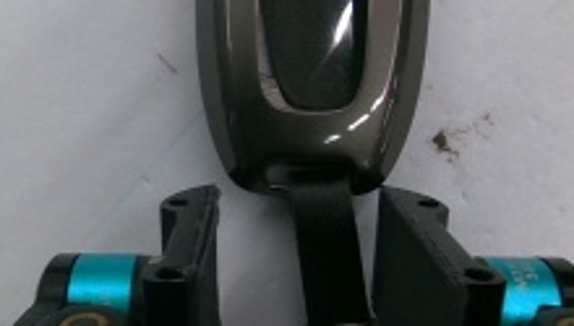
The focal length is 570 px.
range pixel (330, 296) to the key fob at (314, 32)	46 millimeters
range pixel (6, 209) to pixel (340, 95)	73 millimeters
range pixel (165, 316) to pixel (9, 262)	64 millimeters
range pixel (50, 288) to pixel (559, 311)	67 millimeters
